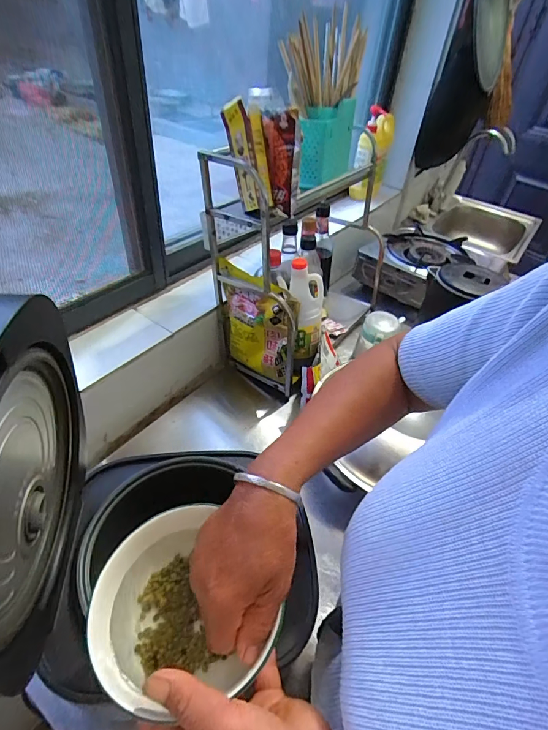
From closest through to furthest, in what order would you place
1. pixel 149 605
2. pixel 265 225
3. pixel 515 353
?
pixel 515 353 < pixel 149 605 < pixel 265 225

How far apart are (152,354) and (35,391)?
355 mm

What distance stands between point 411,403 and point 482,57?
126.2cm

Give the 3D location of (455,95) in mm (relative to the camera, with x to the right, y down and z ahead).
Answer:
(547, -815, 1170)

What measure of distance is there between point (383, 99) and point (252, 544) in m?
1.31

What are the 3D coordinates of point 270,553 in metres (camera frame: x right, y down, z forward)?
(-0.003, 0.130, 0.267)

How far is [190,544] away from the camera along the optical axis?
0.35 m

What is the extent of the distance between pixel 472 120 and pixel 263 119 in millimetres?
1028

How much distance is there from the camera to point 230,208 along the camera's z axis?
66.7cm

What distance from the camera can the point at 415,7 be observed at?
3.557 ft

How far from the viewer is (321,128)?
671 mm

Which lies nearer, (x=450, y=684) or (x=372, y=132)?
(x=450, y=684)

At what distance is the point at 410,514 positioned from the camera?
0.801ft

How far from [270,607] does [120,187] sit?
61.8cm

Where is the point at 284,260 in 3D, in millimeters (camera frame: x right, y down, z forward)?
(24, -234, 869)

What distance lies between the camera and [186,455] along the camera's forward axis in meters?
0.48

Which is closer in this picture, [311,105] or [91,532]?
[91,532]

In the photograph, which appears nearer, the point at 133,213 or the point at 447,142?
the point at 133,213

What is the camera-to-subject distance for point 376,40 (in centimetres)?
108.6

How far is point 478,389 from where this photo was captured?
0.891 ft

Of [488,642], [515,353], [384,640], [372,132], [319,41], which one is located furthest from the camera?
[372,132]

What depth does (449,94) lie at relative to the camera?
116.3 cm

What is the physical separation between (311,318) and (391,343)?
0.34 m
